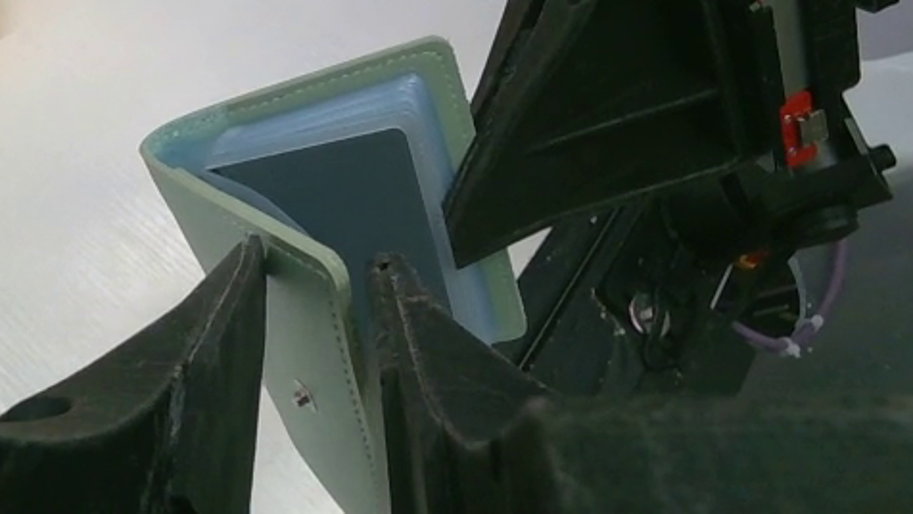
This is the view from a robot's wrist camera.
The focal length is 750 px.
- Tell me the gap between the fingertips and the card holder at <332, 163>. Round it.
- Roughly 4 cm
